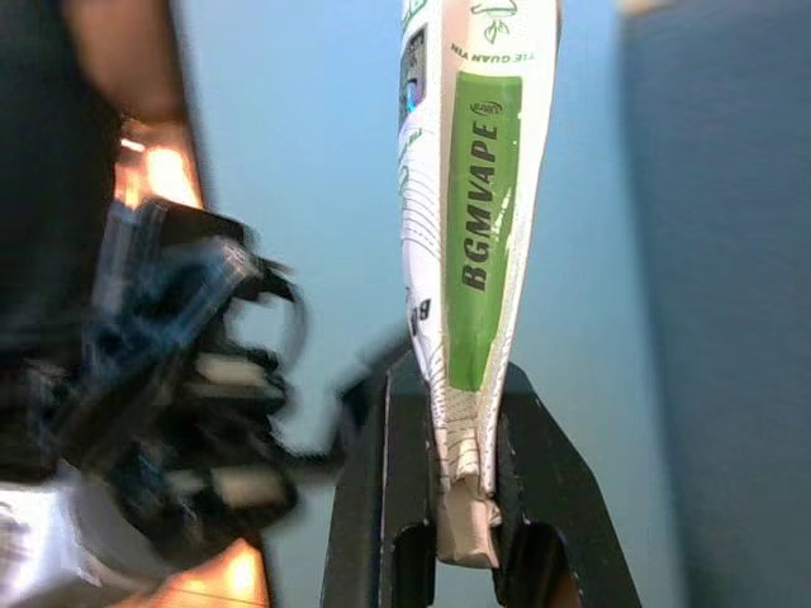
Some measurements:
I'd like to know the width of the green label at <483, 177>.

~1.0 centimeters

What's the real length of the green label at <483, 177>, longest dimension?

~5.2 centimeters

